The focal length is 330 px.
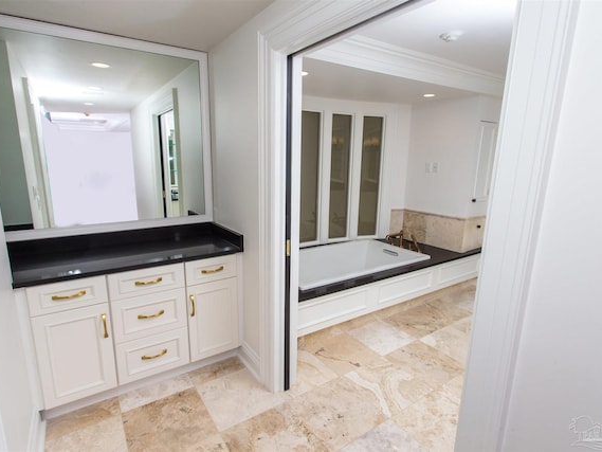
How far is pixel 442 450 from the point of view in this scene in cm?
170

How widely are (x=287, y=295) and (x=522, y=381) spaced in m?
1.28

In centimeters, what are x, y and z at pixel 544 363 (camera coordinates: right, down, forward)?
(56, 32, 79)

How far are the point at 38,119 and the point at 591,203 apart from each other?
97.7 inches

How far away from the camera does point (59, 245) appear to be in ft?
6.52

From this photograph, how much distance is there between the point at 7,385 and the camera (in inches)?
49.8

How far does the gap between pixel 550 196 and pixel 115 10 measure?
1.99 m

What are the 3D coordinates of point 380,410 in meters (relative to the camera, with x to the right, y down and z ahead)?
(0.46, 1.07, 1.94)

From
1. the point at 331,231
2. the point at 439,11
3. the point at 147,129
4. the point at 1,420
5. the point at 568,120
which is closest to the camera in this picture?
the point at 568,120

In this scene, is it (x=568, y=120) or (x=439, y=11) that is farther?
(x=439, y=11)

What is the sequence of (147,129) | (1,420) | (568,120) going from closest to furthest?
1. (568,120)
2. (1,420)
3. (147,129)

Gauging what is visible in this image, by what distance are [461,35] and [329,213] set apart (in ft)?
7.11

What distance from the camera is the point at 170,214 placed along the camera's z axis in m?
2.36

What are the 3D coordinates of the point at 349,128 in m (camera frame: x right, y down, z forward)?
(0.55, -1.10, 3.78)

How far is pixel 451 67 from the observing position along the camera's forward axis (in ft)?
9.09

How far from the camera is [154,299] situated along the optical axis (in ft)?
6.35

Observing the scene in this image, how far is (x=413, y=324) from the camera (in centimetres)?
298

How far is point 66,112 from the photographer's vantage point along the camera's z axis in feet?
6.52

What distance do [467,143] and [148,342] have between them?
3430 mm

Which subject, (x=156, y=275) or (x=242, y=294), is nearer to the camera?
(x=156, y=275)

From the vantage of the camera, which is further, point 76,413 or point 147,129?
point 147,129

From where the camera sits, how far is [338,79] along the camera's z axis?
2.64m

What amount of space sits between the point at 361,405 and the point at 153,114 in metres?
2.31
